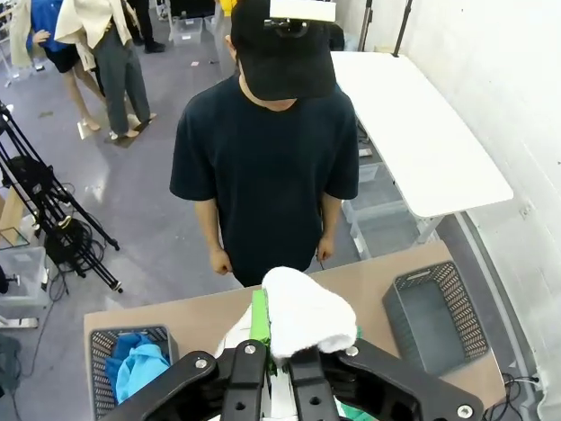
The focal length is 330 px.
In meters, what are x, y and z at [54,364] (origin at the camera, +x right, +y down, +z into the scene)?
(-1.346, 0.910, 1.438)

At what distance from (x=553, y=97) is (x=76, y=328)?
2.997m

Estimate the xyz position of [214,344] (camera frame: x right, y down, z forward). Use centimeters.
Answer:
(-17.9, 36.3, 81.6)

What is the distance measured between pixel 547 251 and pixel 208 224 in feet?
6.023

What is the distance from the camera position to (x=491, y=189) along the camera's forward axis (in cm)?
120.2

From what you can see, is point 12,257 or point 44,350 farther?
point 12,257

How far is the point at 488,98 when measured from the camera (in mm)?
1707

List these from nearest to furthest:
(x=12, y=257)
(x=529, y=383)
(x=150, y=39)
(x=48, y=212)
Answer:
(x=48, y=212) < (x=529, y=383) < (x=12, y=257) < (x=150, y=39)

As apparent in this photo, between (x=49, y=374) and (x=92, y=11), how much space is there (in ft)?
7.204

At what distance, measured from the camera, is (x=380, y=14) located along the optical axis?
2.685m

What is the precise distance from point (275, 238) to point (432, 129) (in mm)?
986

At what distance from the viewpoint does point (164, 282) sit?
1810 millimetres

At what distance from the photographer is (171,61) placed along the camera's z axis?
3245mm

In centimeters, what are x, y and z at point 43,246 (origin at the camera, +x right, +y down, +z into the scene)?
(-167.5, 25.2, 185.9)

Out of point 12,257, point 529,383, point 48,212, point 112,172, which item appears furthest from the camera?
point 112,172

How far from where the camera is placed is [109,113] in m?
2.192

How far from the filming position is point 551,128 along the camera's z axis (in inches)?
50.11

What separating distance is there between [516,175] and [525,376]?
4.330ft

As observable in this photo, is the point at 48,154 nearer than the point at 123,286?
No

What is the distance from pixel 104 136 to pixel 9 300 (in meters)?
1.588

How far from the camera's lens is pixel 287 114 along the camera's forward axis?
676mm

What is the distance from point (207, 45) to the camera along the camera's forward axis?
3482mm

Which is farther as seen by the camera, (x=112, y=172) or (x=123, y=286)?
(x=112, y=172)
